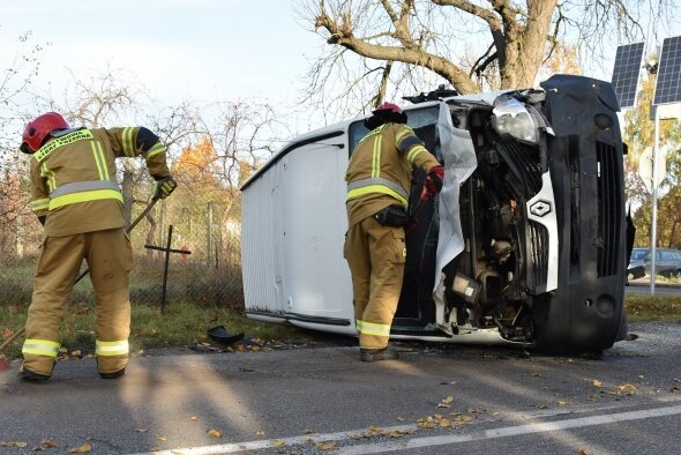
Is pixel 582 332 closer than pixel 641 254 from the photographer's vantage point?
Yes

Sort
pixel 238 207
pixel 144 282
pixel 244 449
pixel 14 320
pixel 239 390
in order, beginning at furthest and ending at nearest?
1. pixel 238 207
2. pixel 144 282
3. pixel 14 320
4. pixel 239 390
5. pixel 244 449

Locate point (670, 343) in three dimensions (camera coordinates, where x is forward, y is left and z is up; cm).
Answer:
(692, -307, -108)

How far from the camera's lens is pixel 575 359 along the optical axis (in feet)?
18.8

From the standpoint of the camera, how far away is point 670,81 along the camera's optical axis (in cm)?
1359

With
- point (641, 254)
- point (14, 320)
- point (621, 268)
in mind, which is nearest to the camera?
point (621, 268)

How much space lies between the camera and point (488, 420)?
377 centimetres

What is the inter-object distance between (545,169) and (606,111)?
2.27ft

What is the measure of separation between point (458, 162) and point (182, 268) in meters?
4.97

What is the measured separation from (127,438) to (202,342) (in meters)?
3.11

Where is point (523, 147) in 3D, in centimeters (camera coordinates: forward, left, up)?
(518, -127, 56)

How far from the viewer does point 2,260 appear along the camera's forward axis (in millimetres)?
8131

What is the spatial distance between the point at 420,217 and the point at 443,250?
543mm

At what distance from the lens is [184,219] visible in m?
11.7

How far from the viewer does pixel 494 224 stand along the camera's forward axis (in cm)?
533

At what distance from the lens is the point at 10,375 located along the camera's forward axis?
4704 millimetres

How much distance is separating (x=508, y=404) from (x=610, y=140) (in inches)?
86.5

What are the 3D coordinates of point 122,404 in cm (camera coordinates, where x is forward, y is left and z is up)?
(403, 118, -96)

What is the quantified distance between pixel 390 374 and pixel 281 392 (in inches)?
35.7

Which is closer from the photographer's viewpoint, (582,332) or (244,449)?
(244,449)

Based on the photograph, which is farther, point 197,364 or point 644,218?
point 644,218

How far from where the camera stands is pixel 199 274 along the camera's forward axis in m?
9.02

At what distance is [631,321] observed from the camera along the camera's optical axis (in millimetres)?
9126
